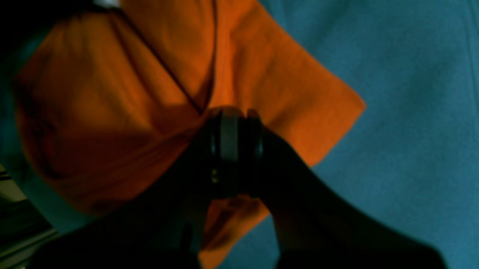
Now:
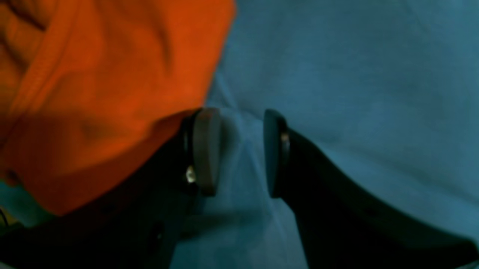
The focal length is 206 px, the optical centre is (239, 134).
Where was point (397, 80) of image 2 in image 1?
[462, 207]
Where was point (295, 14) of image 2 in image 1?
[388, 119]
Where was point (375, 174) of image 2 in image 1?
out of view
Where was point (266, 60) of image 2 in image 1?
[349, 152]
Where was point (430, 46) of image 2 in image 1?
out of view
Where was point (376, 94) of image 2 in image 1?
[440, 213]
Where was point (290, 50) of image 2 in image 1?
[374, 151]
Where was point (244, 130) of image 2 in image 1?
hidden
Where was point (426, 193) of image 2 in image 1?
out of view
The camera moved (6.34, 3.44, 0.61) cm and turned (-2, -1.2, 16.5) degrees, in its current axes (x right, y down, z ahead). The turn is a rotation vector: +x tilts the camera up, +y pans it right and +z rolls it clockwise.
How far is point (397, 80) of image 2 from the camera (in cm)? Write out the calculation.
Same point in image 1: (462, 207)
Lens distortion: too large to triangulate
Depth by eye ≈ 13.1 cm
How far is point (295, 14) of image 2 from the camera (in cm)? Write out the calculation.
Same point in image 1: (388, 119)
Lens distortion: small
Corrected for the turn = (388, 119) rotated by (2, 1.2, -16.5) degrees = (384, 68)
Disparity in x = 384 - 295 = 89 px
Pixels from centre = 384 - 239 = 145 px
Depth = (focal length · move right - pixels from centre · move ahead) / disparity = (206 · 6.34 - 145 · 0.61) / 89 = (1306.04 - 88.45) / 89 = 1217.59 / 89 = 13.7 cm
